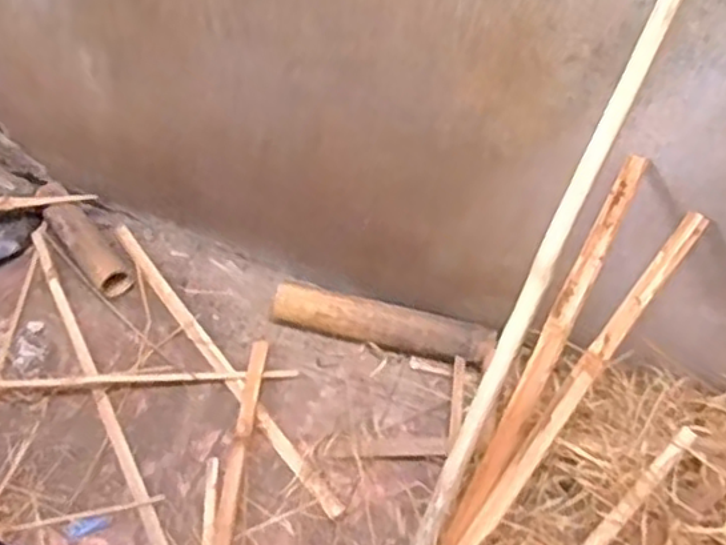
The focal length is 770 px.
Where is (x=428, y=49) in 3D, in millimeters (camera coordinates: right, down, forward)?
(76, -260, 876)

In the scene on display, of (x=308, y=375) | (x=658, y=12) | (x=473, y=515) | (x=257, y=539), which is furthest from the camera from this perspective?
(x=308, y=375)

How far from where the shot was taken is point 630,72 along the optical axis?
2.313ft

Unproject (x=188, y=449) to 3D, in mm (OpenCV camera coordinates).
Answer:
(-242, 242, 1085)

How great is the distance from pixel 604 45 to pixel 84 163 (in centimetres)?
88.0

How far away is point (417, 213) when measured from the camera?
1104 mm

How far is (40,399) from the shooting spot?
1.10m

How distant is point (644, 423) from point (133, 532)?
677 mm

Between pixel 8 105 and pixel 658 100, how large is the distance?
1006 millimetres

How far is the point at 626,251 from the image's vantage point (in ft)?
3.15

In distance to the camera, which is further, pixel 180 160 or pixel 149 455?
pixel 180 160

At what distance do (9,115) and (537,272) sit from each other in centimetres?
93.7

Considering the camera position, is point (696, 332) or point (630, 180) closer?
point (630, 180)

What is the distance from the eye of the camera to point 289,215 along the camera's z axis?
1.23 metres

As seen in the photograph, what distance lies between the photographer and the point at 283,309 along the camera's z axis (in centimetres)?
119.1

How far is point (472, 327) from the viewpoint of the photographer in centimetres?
116.4

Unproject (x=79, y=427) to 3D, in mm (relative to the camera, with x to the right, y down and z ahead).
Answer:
(-393, 211, 1081)

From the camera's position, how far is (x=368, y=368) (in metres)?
1.18

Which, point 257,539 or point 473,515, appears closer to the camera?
point 473,515

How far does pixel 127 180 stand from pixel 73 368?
335 mm

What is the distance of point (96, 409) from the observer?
109.6 centimetres

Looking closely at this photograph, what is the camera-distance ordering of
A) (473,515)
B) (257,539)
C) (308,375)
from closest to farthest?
(473,515)
(257,539)
(308,375)

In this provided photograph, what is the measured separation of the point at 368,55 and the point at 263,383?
50.2cm
